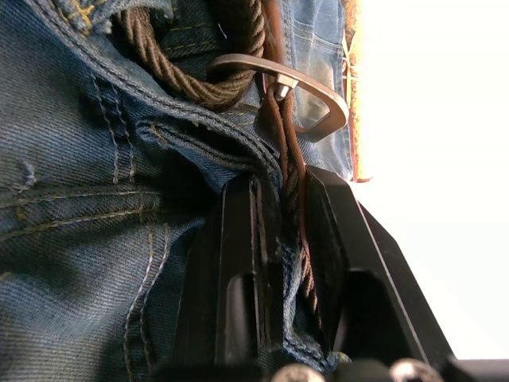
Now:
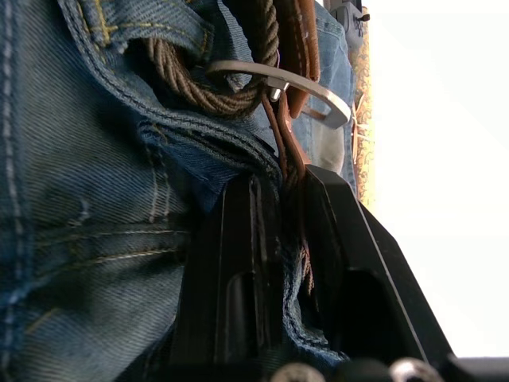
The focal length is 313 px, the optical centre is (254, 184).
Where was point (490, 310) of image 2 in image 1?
[486, 247]
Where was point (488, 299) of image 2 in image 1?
[485, 237]
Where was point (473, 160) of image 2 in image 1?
[474, 100]
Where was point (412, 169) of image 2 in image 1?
[411, 114]
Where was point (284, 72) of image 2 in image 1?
moved
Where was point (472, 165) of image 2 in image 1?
[472, 105]
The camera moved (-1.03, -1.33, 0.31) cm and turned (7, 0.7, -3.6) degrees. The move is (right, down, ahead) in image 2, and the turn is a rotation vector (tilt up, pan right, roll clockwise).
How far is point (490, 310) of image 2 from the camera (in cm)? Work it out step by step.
Match in image 1: (486, 247)
Lens distortion: too large to triangulate
Depth by eye ≈ 53.8 cm
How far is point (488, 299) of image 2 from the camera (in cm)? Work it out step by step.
Match in image 1: (485, 237)
Lens distortion: too large to triangulate
Depth by eye ≈ 54.2 cm
